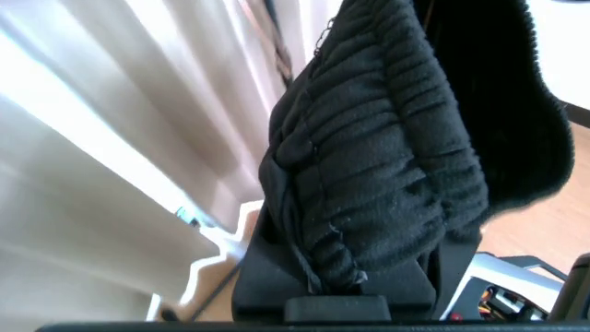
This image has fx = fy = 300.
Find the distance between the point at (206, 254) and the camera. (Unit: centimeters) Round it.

130 cm.

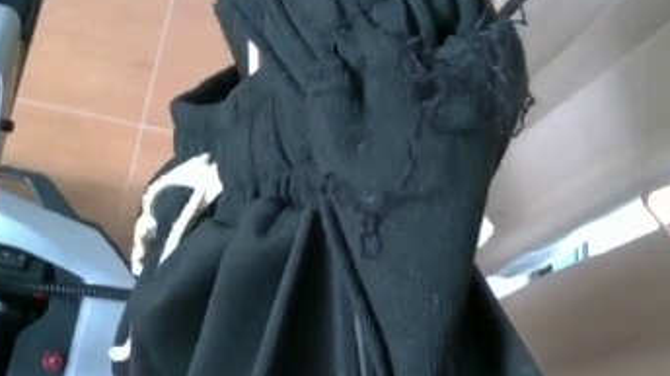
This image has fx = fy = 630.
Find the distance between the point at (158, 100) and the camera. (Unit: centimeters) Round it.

141 cm.

